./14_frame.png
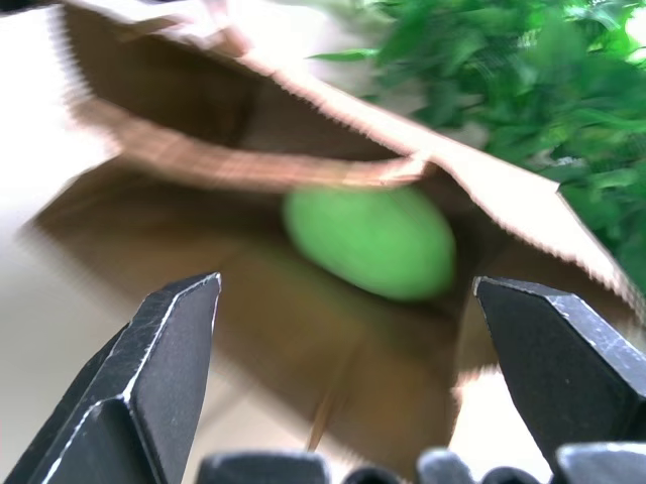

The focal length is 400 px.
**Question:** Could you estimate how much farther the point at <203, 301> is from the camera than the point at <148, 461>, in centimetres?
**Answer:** 2.8 cm

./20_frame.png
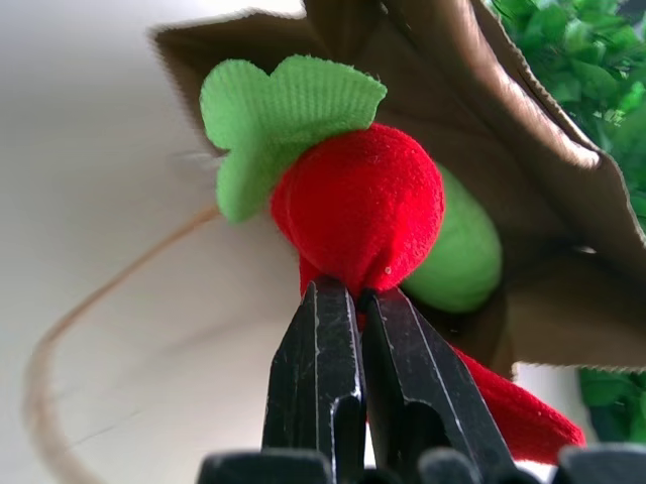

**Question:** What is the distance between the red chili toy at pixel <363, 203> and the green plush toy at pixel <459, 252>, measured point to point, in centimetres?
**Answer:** 10.3 cm

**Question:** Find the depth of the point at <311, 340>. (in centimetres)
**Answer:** 6.6 cm

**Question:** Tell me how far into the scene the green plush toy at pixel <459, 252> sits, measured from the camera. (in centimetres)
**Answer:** 17.5 cm

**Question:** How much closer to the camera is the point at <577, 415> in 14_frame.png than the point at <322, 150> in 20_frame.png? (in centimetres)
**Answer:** 2.7 cm

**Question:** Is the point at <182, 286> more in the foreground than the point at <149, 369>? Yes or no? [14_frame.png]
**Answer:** No

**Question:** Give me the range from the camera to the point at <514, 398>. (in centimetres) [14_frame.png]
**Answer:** 8.4 cm

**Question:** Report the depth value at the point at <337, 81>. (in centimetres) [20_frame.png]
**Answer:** 8.7 cm

